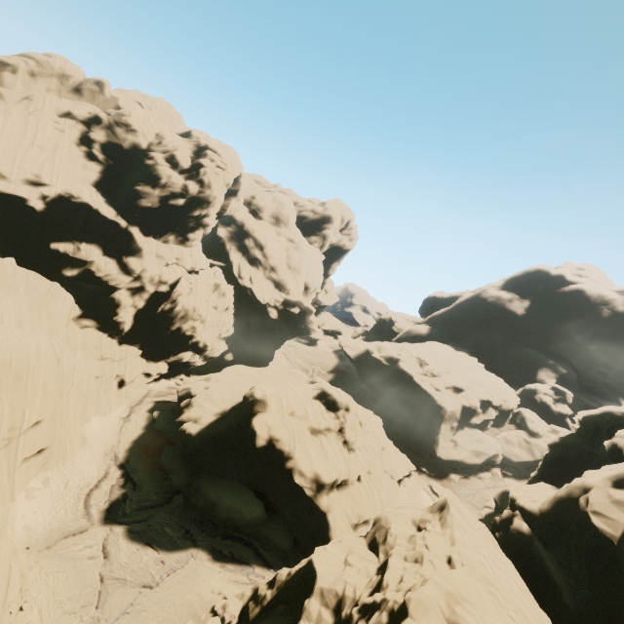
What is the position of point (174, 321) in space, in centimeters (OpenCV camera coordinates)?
(-2023, 136, 4575)

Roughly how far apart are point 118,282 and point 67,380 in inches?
678

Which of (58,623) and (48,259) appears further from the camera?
(48,259)

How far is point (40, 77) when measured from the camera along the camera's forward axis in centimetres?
4241

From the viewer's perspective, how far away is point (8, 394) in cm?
2305

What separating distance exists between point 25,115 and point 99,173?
930cm

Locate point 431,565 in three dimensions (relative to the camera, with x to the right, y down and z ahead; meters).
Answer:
(6.19, 13.11, 16.17)

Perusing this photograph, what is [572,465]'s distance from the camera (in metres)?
31.6

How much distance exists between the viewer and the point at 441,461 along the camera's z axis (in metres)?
49.0

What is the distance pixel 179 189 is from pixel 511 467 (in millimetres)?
68240

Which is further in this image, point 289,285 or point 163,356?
point 289,285

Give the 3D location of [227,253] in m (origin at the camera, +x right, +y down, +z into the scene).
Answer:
(-18.50, -12.94, 68.44)

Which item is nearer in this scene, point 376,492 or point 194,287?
point 376,492

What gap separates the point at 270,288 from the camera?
2623 inches

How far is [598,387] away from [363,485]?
71.6 m

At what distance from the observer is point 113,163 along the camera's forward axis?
44719mm

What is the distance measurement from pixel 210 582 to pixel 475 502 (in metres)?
38.1

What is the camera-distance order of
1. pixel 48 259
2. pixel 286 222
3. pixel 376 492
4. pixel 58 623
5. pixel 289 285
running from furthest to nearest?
pixel 286 222 > pixel 289 285 > pixel 48 259 > pixel 376 492 > pixel 58 623

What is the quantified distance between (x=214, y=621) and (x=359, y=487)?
15743mm

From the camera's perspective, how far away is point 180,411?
34406mm

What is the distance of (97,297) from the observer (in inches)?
1655

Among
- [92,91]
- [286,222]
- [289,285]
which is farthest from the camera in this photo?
[286,222]

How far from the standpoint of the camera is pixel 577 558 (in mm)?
19922
